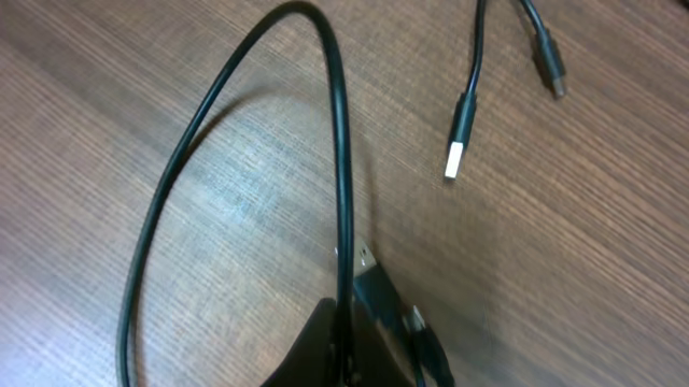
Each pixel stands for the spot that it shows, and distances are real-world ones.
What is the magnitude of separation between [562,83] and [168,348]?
0.19 m

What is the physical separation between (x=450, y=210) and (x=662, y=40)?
0.430 feet

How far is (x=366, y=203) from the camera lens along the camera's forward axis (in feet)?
0.47

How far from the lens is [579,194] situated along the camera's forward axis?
0.491 ft

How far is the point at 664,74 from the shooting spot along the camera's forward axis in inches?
6.26

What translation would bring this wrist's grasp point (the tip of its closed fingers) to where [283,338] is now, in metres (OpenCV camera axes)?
(-0.023, 0.022, 0.039)

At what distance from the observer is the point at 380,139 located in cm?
14.6

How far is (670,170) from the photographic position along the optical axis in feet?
0.50

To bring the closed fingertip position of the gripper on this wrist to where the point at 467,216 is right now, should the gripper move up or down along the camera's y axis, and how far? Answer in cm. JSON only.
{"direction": "up", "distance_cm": 2.4}

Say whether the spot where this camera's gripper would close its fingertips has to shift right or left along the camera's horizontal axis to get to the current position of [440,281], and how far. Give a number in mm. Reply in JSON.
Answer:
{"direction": "right", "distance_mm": 40}

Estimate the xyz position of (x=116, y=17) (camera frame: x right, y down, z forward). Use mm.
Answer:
(-95, -74, 144)

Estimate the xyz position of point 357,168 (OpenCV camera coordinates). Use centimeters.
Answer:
(0.5, -1.1, 14.4)

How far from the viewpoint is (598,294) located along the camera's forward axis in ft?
0.47

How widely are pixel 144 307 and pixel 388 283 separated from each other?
93mm

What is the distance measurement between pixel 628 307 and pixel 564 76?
103 millimetres

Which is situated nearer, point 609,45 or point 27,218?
point 27,218

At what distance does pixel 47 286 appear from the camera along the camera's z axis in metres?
0.13

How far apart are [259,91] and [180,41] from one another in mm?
40

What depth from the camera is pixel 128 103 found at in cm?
14.0

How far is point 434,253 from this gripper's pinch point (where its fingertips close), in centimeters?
6.1

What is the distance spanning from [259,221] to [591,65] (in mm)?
163

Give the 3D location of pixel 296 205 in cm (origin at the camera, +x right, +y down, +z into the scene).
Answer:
(-1.9, 0.5, 14.0)

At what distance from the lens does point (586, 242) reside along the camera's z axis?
0.483ft

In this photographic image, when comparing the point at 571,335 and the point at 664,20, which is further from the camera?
the point at 664,20
